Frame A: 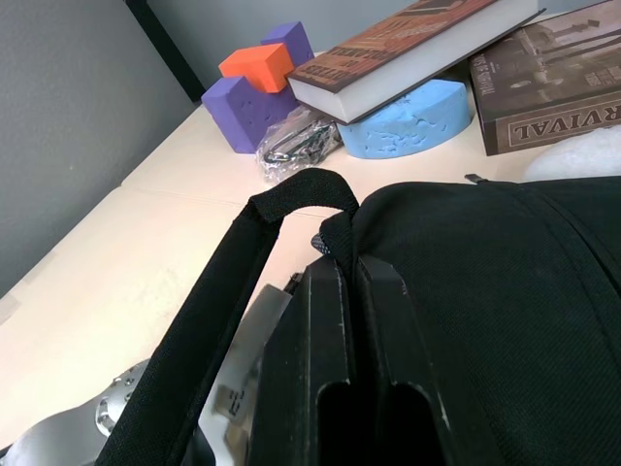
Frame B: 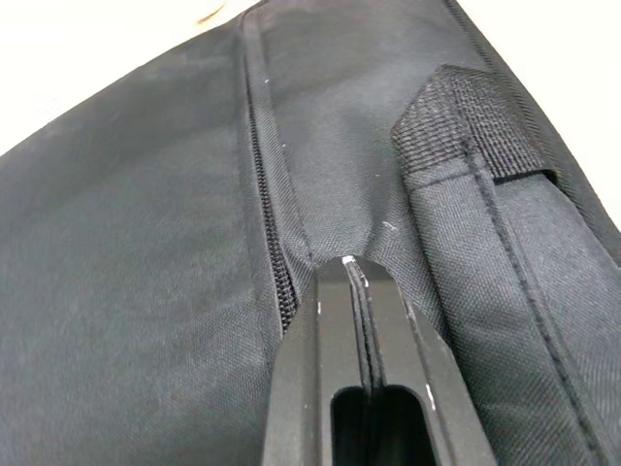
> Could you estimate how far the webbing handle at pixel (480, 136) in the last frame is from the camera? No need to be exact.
The scene depth at the webbing handle at pixel (480, 136) in the last frame is 10 cm.
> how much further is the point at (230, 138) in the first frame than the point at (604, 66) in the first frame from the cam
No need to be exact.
How much farther the point at (230, 138) in the first frame is than the point at (604, 66) in the first frame from the camera: 21 cm.
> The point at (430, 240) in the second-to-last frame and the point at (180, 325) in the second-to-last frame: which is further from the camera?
Of the point at (430, 240) in the second-to-last frame and the point at (180, 325) in the second-to-last frame, the one sitting further away is the point at (430, 240) in the second-to-last frame.
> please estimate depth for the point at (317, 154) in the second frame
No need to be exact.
Judging by eye, the point at (317, 154) in the second frame is 12 cm from the camera.
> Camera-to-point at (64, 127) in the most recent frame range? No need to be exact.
Seen from the camera, the point at (64, 127) in the most recent frame lies at a depth of 19 cm.
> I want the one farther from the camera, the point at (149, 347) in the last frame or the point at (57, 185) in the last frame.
Of the pair the point at (149, 347) in the last frame and the point at (57, 185) in the last frame, the one farther out is the point at (57, 185) in the last frame.
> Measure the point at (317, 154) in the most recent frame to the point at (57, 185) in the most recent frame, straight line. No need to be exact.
The point at (57, 185) in the most recent frame lies at a distance from the point at (317, 154) in the most recent frame of about 12 cm.
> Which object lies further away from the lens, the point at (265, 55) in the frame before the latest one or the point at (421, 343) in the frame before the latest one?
Of the point at (265, 55) in the frame before the latest one and the point at (421, 343) in the frame before the latest one, the more distant from the viewpoint is the point at (265, 55) in the frame before the latest one.
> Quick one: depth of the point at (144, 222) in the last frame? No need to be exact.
Measured from the camera, the point at (144, 222) in the last frame is 13 cm away.
